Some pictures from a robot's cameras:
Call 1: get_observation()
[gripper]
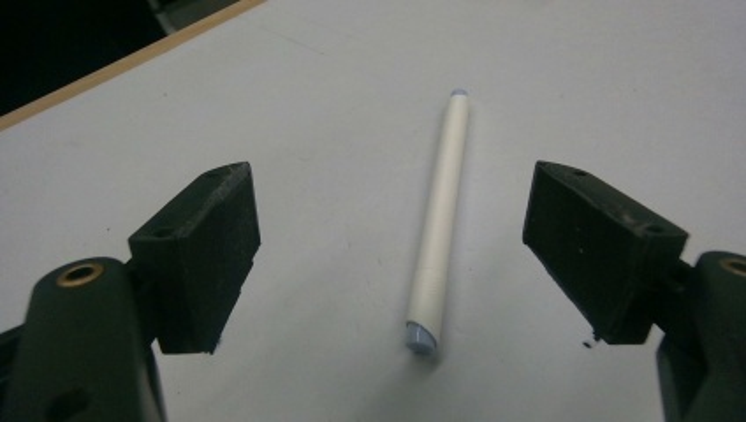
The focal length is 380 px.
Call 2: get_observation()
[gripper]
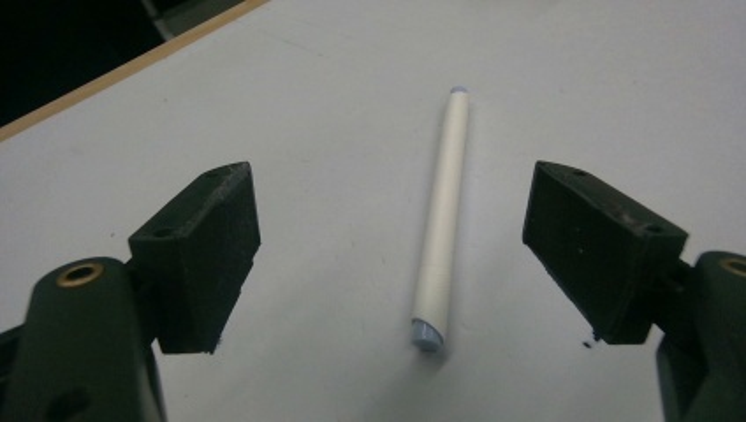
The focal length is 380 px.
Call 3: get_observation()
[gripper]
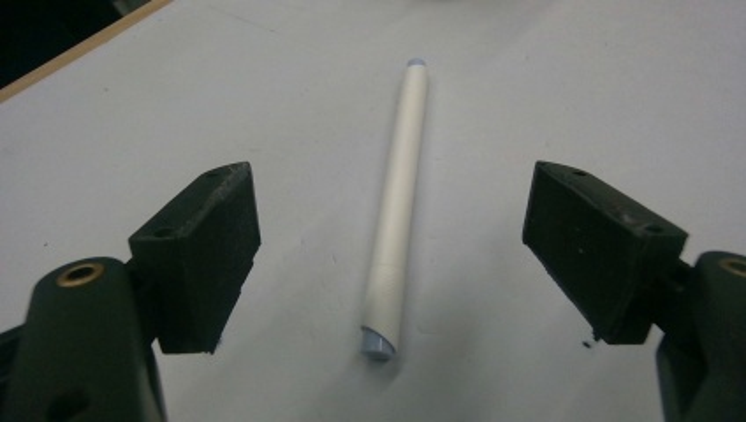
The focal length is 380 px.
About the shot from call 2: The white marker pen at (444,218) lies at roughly 17 centimetres from the camera.
